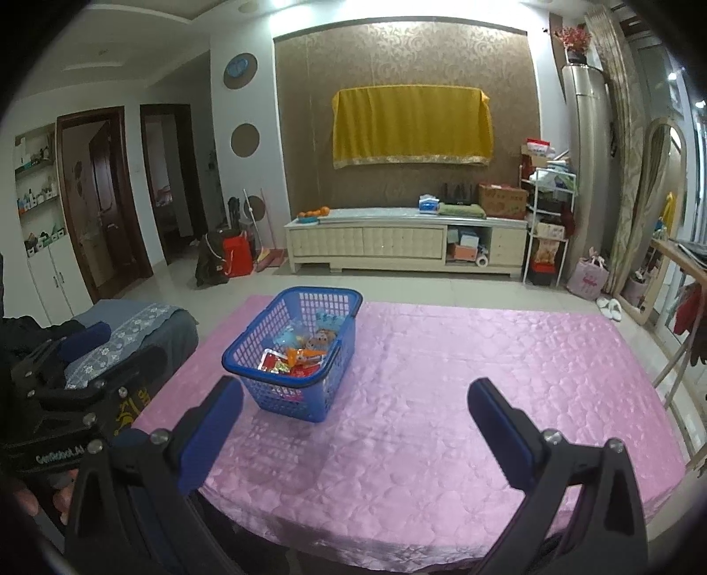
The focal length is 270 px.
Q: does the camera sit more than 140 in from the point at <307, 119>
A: no
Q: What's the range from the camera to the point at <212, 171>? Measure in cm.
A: 287.5 cm
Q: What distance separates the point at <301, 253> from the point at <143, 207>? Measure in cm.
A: 204.7 cm
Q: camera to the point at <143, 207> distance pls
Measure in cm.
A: 216.6 cm
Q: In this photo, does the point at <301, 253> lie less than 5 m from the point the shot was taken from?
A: yes
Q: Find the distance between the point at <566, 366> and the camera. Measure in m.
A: 0.443 m
